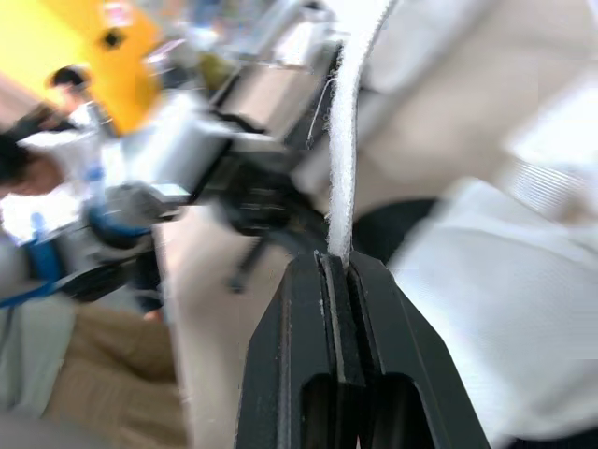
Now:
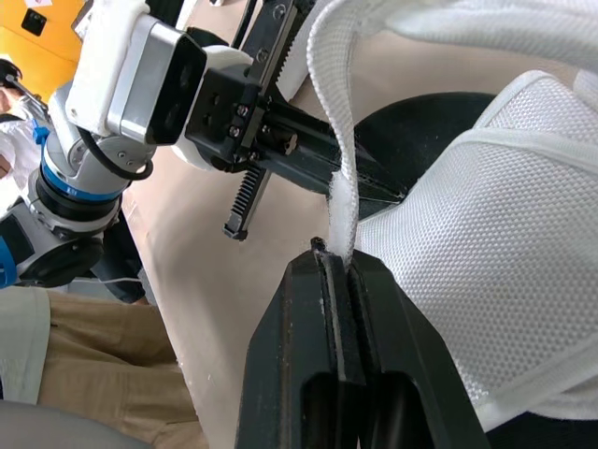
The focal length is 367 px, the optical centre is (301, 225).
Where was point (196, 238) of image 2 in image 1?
[216, 279]
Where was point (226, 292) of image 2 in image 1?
[232, 335]
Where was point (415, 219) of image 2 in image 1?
hidden
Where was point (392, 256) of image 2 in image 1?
hidden
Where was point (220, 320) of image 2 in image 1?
[223, 360]
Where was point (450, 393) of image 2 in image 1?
on the gripper
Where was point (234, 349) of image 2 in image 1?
[229, 390]
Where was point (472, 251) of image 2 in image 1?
hidden
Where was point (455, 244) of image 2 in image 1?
hidden
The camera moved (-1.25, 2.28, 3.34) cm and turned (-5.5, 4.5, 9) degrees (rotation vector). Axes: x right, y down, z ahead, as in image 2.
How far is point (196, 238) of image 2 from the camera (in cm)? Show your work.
Match in image 1: (216, 279)
Lens distortion: small
Without the rotation = (216, 279) rotated by (5.5, -4.5, -9) degrees = (193, 259)
Shift in y = 259 - 238 = 21 px
Pixels from centre = 259 - 225 = 34 px
Depth = (focal length * move down - pixels from centre * move ahead) / shift = (367 * 2.28 - 34 * 3.34) / 21 = (836.76 - 113.56) / 21 = 723.2 / 21 = 34.4 cm
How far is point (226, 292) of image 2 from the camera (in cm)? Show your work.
Match in image 1: (232, 335)
Lens distortion: small
Without the rotation = (232, 335) rotated by (5.5, -4.5, -9) degrees = (219, 311)
Shift in y = 311 - 292 = 19 px
Pixels from centre = 311 - 225 = 86 px
Depth = (focal length * move down - pixels from centre * move ahead) / shift = (367 * 2.28 - 86 * 3.34) / 19 = (836.76 - 287.24) / 19 = 549.52 / 19 = 28.9 cm
